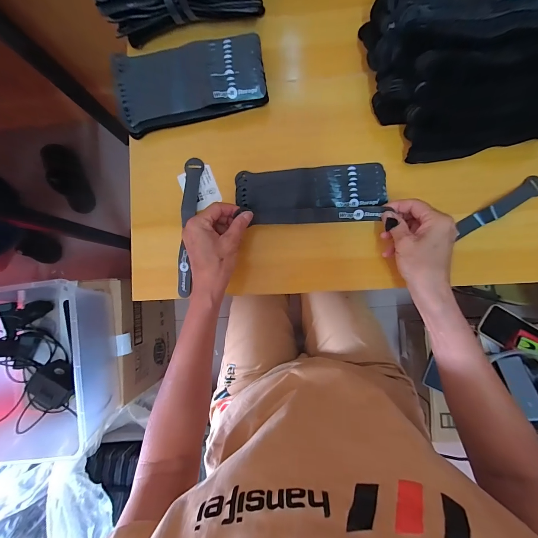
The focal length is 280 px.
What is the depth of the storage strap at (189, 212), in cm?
39.2
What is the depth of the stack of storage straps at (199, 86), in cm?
39.2
